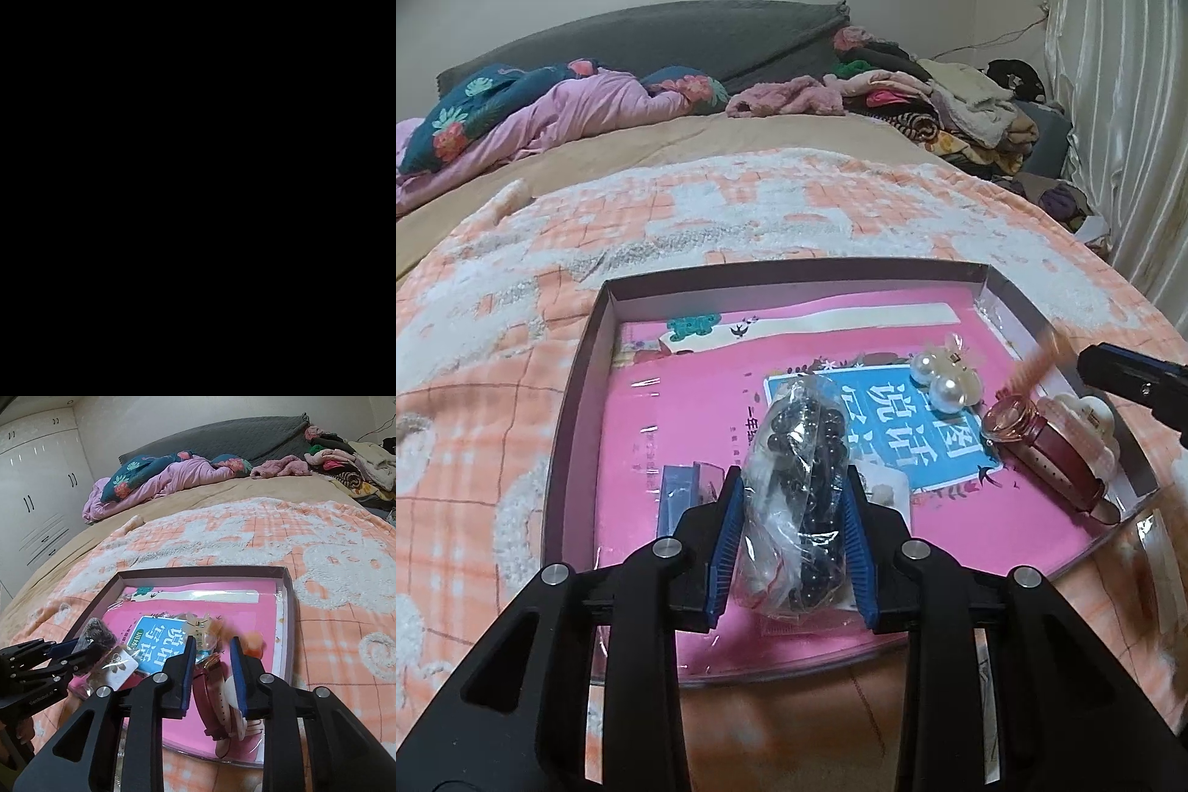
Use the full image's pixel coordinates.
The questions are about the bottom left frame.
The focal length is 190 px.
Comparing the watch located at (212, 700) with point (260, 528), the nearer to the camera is the watch located at (212, 700).
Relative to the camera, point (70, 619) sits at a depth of 33 centimeters.
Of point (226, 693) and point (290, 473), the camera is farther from point (290, 473).
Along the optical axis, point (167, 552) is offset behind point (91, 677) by 24 centimeters.
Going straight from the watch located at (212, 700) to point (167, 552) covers 35 centimeters.
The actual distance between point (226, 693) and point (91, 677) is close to 16 centimeters.
